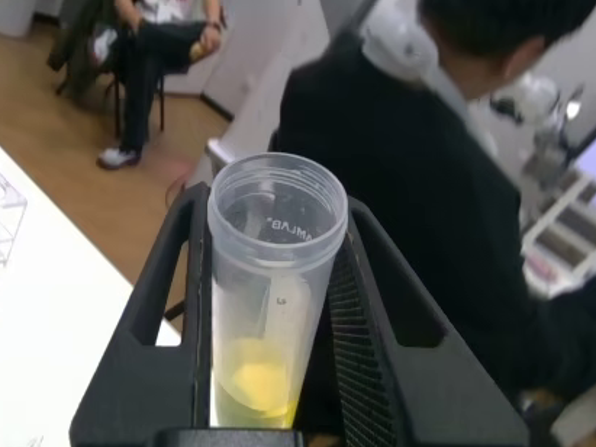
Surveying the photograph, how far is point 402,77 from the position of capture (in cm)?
62.9

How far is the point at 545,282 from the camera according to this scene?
143.1 cm

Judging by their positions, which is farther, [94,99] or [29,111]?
[94,99]

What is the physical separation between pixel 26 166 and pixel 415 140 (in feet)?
5.33

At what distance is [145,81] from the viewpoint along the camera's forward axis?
1.96 metres

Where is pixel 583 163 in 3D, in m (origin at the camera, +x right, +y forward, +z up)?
(1.338, 2.427, 0.285)

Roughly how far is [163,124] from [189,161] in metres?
0.38

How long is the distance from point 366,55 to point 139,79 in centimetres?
154.9

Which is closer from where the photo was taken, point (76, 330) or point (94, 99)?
point (76, 330)

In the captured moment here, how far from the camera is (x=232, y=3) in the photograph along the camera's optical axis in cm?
335.7

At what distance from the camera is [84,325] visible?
1.228 ft

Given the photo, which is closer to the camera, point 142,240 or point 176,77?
point 142,240

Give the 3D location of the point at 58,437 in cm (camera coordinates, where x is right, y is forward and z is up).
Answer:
(-15.8, 29.1, -14.3)

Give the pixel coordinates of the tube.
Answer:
[271, 301]

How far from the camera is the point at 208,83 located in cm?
354.8

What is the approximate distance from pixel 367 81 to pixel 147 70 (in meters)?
1.55

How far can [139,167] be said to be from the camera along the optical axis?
2178 millimetres

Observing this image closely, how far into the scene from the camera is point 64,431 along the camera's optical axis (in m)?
0.30
